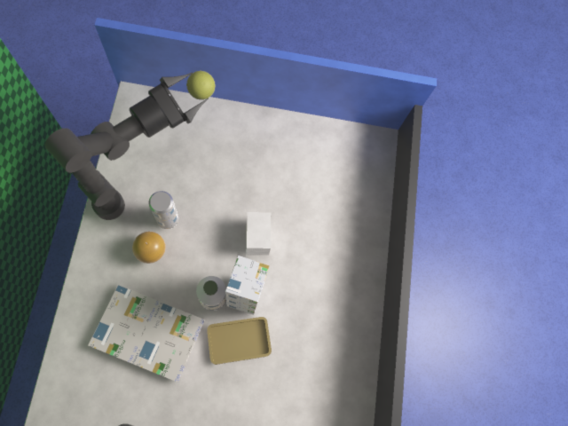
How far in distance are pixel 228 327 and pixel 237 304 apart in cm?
9.1

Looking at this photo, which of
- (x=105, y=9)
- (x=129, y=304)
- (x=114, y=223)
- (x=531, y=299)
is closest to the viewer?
(x=129, y=304)

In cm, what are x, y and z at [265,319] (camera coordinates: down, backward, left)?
(24.8, -121.5, 4.2)

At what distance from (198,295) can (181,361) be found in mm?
161

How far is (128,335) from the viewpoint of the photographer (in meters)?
1.170

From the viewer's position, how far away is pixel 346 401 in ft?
3.908

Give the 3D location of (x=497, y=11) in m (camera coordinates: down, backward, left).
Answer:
(-0.899, -2.341, -0.955)

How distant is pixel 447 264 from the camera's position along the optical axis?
6.434 ft

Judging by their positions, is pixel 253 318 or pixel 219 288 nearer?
pixel 219 288

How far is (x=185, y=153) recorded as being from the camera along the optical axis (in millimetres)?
1338

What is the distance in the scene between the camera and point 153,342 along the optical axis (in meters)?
1.171

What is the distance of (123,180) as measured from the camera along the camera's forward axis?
1301 millimetres

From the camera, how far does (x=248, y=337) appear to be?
1.211 meters

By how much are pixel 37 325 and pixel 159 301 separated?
801 millimetres

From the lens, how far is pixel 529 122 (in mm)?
2182

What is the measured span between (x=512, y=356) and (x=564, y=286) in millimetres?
350

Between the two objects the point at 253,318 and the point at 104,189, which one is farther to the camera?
the point at 253,318
